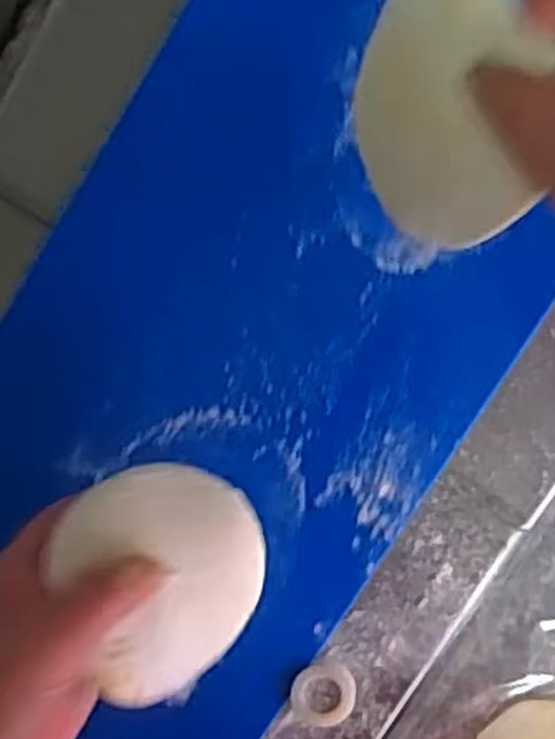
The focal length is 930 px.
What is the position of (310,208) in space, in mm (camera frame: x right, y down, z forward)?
(16, -69, 415)

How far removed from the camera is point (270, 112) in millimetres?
419

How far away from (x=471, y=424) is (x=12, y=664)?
0.216m

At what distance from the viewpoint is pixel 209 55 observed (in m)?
0.420

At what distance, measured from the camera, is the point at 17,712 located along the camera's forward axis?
328 mm

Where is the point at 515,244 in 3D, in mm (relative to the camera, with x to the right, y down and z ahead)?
(103, -53, 400)

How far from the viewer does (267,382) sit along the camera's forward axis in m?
0.416

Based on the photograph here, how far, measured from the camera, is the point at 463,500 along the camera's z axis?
1.388ft

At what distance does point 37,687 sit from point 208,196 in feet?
0.706

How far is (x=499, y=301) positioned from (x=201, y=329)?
0.132 meters

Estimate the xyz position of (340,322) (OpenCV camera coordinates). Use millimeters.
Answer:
(28, -20, 414)

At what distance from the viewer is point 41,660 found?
33.6cm

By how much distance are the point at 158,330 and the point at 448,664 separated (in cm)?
22.1

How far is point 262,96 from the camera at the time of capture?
41.8 centimetres

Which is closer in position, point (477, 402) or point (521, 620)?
point (477, 402)

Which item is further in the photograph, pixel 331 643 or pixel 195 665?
pixel 331 643

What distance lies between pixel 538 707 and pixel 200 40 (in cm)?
35.5

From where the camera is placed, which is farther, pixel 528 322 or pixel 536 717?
pixel 536 717

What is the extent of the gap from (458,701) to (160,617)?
0.603 feet

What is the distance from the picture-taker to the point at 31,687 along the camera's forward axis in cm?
33.2

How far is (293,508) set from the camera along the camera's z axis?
41.9 centimetres
